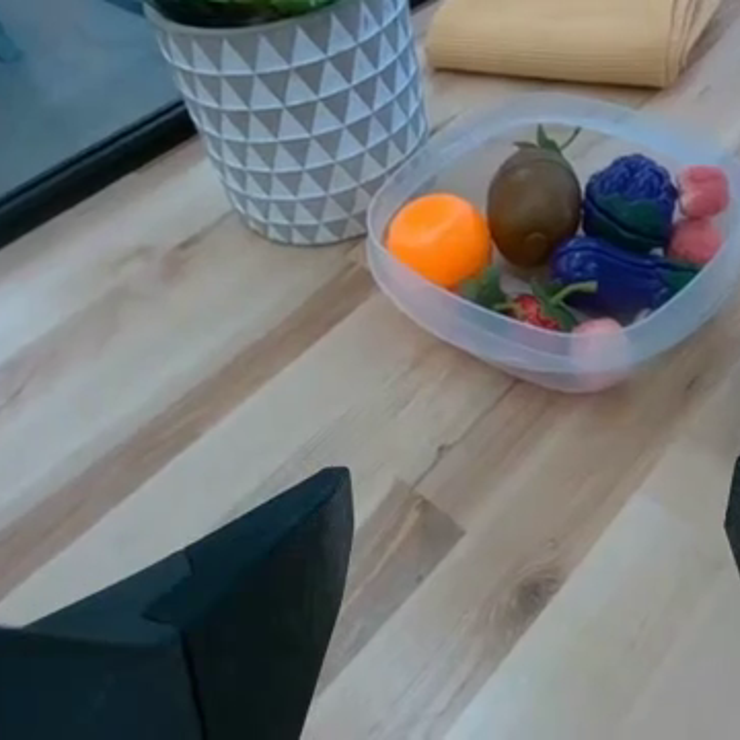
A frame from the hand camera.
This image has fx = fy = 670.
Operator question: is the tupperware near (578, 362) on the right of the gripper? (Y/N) Y
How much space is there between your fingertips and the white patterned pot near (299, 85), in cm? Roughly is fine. about 28cm
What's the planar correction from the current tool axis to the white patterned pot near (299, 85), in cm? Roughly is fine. left 9cm and up 8cm
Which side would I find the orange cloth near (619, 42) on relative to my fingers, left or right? right
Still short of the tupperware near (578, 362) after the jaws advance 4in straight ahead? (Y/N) Y
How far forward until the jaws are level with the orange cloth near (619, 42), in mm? about 413mm
